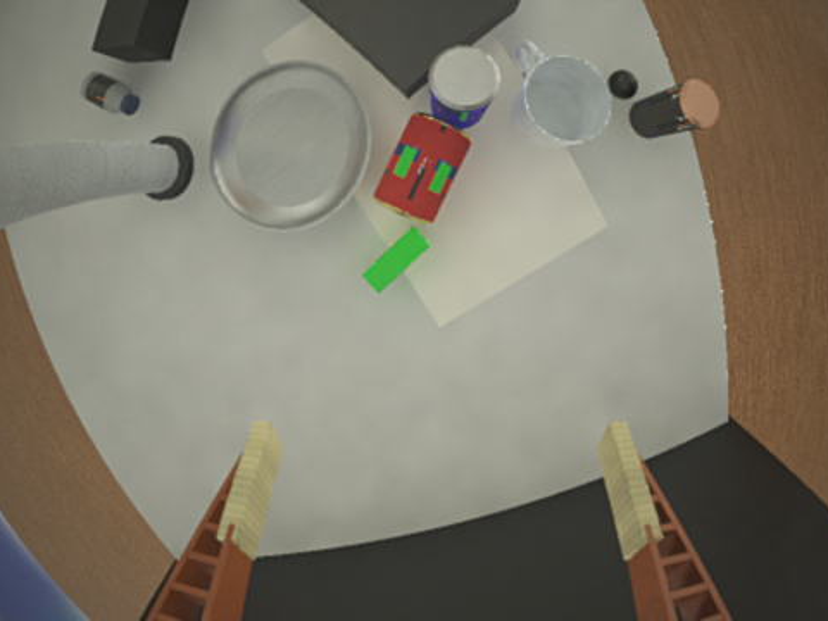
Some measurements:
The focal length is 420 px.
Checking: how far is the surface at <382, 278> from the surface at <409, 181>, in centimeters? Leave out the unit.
11.9
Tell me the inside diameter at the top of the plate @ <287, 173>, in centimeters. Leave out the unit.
20.4
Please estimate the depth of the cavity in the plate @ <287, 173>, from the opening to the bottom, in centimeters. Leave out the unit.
2.1
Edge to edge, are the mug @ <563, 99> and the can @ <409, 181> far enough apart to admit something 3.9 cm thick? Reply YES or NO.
YES
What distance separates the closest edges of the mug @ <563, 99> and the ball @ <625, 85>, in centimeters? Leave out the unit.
4.3
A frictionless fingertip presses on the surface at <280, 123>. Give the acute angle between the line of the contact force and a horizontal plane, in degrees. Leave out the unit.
90
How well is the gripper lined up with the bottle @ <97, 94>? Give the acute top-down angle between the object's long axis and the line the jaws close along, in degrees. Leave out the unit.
30
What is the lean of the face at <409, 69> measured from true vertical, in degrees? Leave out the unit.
89
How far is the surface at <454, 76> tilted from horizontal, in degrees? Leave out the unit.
0
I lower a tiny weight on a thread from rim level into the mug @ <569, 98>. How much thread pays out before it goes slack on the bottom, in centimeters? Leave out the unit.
9.2
